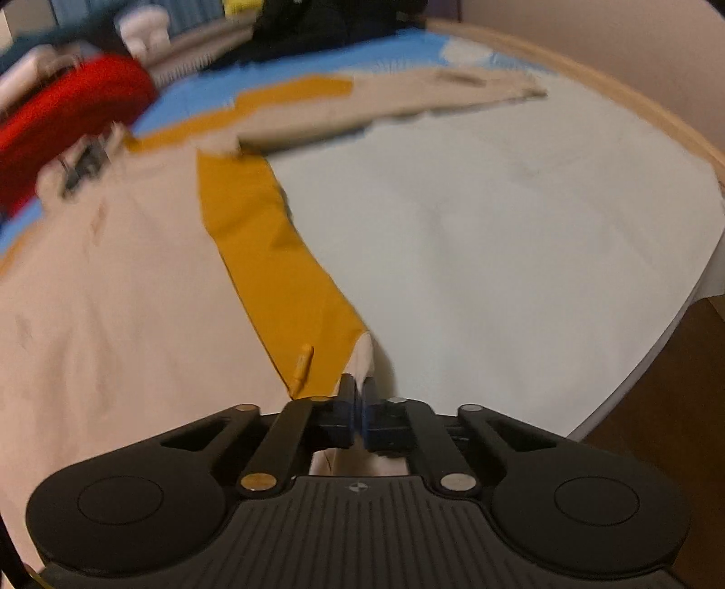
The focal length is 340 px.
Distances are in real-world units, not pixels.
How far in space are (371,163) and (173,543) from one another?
1.053ft

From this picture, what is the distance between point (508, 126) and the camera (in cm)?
33.4

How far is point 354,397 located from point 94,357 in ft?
0.736

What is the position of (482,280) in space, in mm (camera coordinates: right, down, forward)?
(80, -16, 215)

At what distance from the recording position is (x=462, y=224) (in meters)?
0.246

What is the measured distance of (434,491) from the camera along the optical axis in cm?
5.6

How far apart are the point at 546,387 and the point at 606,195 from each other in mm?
221

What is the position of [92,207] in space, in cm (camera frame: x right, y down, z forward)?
(-36.5, -13.3, 34.2)

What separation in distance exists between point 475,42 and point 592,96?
0.354m

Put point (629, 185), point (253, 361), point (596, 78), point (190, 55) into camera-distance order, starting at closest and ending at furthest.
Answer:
1. point (253, 361)
2. point (629, 185)
3. point (596, 78)
4. point (190, 55)

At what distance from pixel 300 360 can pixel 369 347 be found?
38 mm

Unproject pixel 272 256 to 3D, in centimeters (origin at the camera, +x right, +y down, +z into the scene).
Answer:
(-6.0, -3.3, 22.3)

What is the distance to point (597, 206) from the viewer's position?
0.246m

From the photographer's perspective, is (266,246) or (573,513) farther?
(266,246)

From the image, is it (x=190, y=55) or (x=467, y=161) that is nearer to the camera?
(x=467, y=161)

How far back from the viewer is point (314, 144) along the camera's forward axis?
0.341 m

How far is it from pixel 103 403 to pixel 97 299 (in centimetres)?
10.8

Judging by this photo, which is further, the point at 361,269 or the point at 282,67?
the point at 282,67

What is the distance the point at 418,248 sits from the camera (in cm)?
23.7

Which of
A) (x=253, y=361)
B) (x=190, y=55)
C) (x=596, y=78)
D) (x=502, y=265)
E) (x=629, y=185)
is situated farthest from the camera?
(x=190, y=55)

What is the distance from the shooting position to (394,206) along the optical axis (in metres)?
0.265

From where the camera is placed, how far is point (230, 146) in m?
0.356

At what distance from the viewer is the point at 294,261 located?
8.58 inches
